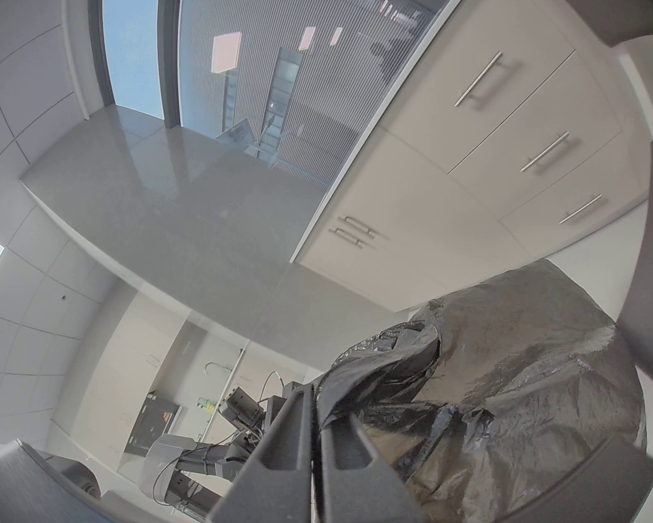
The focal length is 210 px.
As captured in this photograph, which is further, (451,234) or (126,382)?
(126,382)

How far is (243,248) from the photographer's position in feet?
3.394

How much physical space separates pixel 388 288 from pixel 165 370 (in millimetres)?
2498

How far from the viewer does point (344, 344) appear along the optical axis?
3.406 ft

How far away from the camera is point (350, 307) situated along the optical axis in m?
1.146

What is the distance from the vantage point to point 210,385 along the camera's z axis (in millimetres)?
2007

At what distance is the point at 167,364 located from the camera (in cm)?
184.6

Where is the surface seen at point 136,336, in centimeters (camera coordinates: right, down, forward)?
(-206.2, 79.3, 172.2)

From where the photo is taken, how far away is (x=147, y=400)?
1552mm

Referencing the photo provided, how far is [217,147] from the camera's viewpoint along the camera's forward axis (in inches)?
49.06

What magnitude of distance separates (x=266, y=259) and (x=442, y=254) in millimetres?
800

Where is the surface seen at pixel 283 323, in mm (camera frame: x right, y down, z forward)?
(-200, 287, 963)

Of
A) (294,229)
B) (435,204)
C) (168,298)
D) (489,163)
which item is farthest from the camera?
(294,229)

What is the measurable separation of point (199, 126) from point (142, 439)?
10.025 ft

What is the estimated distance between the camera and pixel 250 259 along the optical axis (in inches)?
40.50

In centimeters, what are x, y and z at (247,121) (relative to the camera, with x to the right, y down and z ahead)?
(-46.5, -85.9, 112.6)

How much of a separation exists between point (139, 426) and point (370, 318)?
2.659 metres

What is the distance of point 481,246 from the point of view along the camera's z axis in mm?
647

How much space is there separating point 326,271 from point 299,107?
834 mm

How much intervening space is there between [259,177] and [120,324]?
2.262 meters

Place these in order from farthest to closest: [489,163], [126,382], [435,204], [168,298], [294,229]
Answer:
[126,382]
[294,229]
[168,298]
[435,204]
[489,163]

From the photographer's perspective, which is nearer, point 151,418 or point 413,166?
point 413,166
